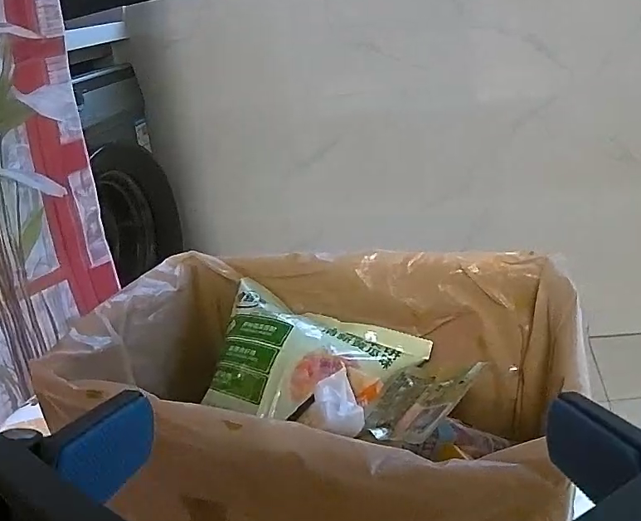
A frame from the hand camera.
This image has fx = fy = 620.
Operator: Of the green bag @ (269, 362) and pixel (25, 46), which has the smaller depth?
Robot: The green bag @ (269, 362).
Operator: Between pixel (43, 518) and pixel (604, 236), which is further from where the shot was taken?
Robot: Farther: pixel (604, 236)
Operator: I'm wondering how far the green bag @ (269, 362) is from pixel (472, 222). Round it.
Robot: The distance is about 1.1 metres.
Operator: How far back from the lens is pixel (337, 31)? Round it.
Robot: The depth is 1.4 metres.
